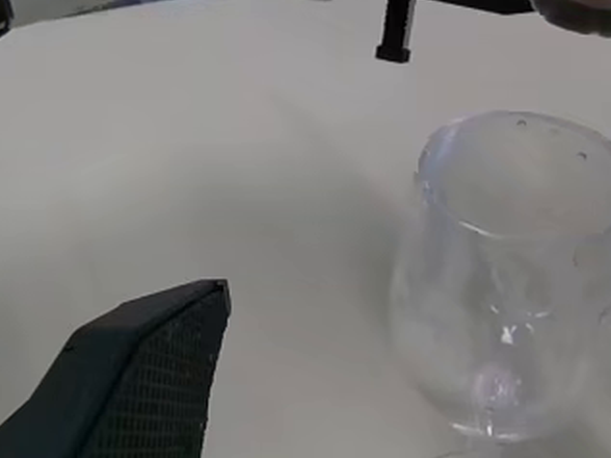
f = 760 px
the surface at (328,401) z distance from camera - 0.35 m
true distance the surface at (507,291) to the surface at (448,326) - 0.02 m
camera-nearest of the surface at (396,441) and the surface at (74,341) - the surface at (74,341)
camera-nearest of the surface at (448,326) and the surface at (197,353) - the surface at (197,353)
the surface at (74,341) / the surface at (396,441) distance - 0.27 m
distance from camera to the surface at (548,129) - 0.21 m
the surface at (548,129) distance from the surface at (328,401) - 0.19 m
